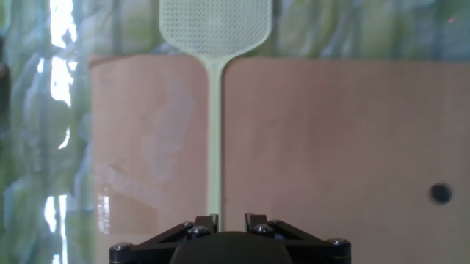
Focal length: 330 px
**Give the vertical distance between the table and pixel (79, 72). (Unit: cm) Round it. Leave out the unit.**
0

